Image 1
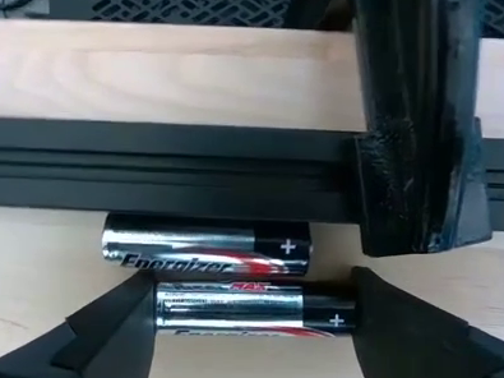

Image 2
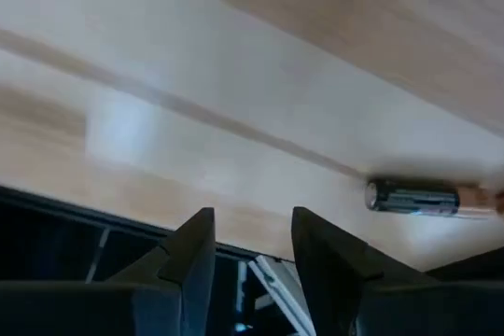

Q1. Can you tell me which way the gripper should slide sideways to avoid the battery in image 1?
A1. right

